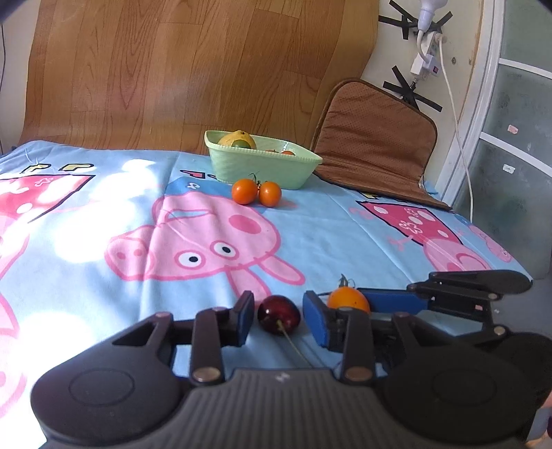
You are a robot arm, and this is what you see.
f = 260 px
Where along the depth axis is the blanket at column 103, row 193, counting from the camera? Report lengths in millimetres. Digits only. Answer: 241
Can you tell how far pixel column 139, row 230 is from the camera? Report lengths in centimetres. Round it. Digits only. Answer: 20
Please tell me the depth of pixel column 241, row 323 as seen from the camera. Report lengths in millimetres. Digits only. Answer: 111
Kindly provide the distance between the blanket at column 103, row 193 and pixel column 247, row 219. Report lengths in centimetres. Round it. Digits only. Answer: 18
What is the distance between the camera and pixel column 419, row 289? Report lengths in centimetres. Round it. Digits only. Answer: 16
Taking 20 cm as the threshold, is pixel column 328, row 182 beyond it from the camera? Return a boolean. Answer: true
